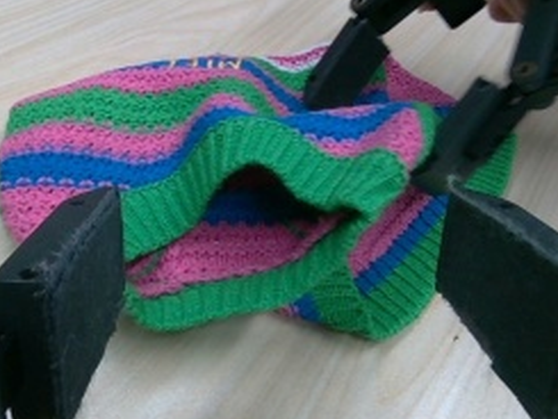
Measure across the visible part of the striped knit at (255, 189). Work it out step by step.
True size: about 15.9 cm
Opposite edges: (2, 179), (432, 197)
Size in pixels = sqrt((432 - 2)^2 + (197 - 179)^2) = 430 px
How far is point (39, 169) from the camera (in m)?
0.161
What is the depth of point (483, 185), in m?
0.217
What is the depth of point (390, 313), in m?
0.167
